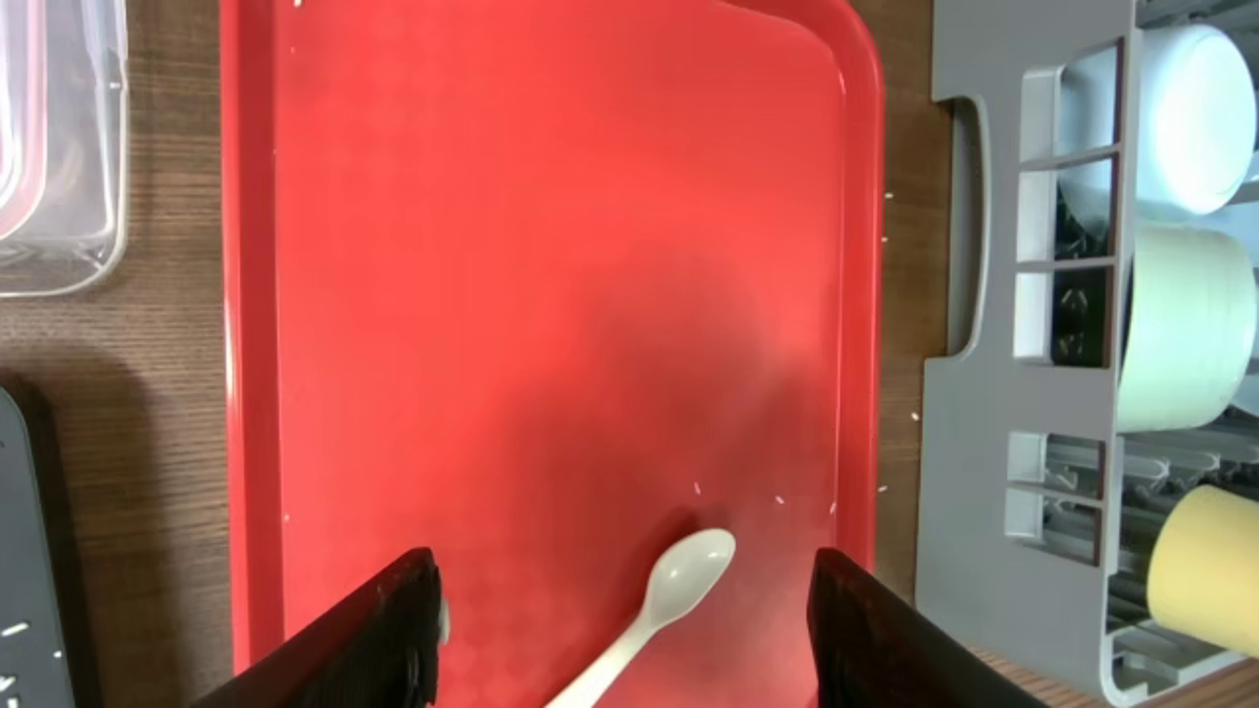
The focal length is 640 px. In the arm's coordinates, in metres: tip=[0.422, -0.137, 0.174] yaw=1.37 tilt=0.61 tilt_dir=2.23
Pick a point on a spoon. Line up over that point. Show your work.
Spoon: pixel (659, 610)
Going straight down, the gripper lands at: (442, 432)
Gap right in the picture ~ 0.098 m
Gap up in the picture ~ -0.086 m
Picture right, in the arm's axes = (cos(yaw), sin(yaw)) = (cos(1.37), sin(1.37)) = (0.199, 0.980)
Picture up, in the arm's axes = (-sin(yaw), cos(yaw)) = (-0.980, 0.199)
Move = gap right * picture right + gap up * picture up = 0.098 * (0.199, 0.980) + (-0.086) * (-0.980, 0.199) = (0.104, 0.079) m
Goal = tip + move = (0.422, -0.137) + (0.104, 0.079) = (0.526, -0.058) m
Distance to move = sqrt(0.104**2 + 0.079**2) = 0.131 m
Already lined up (within 0.02 m)? 0.131 >= 0.02, so no
